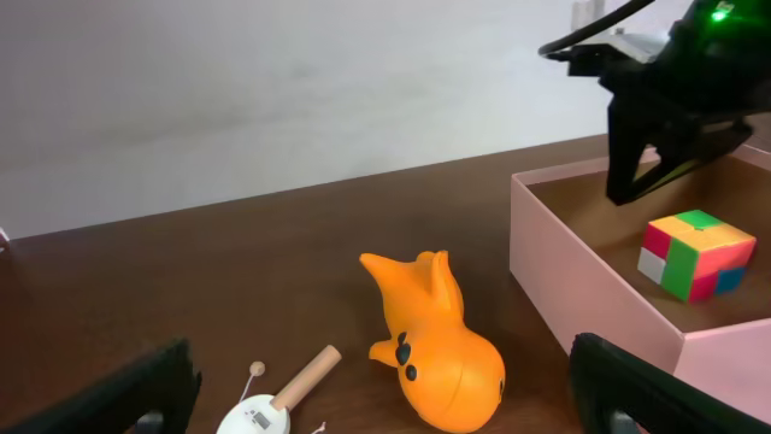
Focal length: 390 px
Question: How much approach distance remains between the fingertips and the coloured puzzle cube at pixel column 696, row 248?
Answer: 17.7 centimetres

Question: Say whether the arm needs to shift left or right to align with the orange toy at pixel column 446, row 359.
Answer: right

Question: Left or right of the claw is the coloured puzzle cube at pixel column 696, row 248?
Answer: right

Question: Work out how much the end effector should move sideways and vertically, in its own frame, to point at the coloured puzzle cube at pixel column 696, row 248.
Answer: right 22.9 centimetres / down 7.4 centimetres

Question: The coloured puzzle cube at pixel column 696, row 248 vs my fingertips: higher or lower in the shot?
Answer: higher

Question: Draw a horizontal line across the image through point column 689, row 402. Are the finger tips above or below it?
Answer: above

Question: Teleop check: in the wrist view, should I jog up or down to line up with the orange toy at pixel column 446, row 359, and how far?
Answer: down 9.9 centimetres

